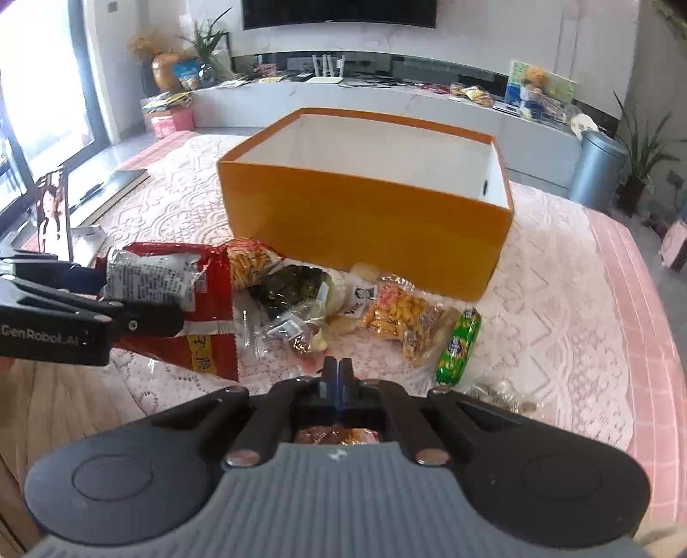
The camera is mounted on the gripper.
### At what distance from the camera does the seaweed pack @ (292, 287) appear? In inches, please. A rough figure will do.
Around 12 in

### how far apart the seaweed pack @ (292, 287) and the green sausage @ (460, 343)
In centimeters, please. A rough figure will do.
Around 16 cm

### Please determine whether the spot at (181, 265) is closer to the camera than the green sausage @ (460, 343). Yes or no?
Yes

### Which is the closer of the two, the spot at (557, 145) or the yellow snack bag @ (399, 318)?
The yellow snack bag @ (399, 318)

